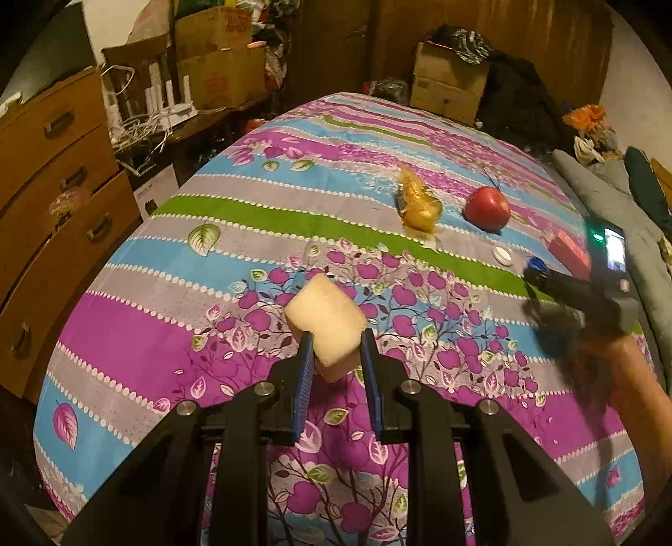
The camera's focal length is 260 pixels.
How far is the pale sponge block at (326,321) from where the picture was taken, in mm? 120 mm.
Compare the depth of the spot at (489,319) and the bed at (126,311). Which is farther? The spot at (489,319).
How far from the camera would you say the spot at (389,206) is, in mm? 338 mm.
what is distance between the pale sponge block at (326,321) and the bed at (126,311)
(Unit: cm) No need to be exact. 21 cm.
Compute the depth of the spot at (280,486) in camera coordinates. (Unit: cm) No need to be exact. 12 cm.
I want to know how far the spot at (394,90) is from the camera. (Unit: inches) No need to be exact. 49 in.
